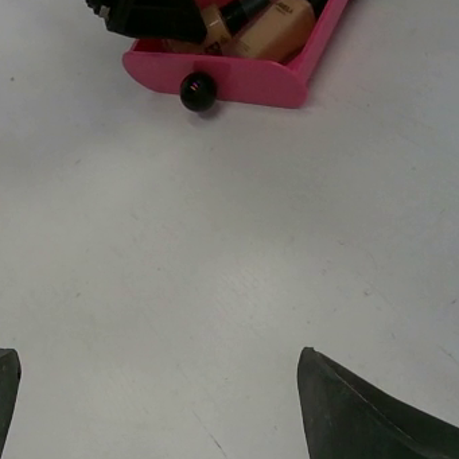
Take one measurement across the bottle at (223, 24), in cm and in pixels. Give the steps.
Physical size ≈ 3.1 cm
Edge pixels: (209, 7), (234, 36)
Size in the image = √((234 - 209)² + (36 - 7)²) = 38 px
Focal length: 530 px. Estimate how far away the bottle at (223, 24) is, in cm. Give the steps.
Distance = focal length × physical size / size in the image = 530 × 3.1 / 38 = 43.2 cm
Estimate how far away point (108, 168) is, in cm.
46.9
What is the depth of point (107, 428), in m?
0.36
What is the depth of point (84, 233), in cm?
44.8
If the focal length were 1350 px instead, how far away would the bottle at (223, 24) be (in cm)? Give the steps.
Distance = focal length × physical size / size in the image = 1350 × 3.1 / 38 = 110.1 cm
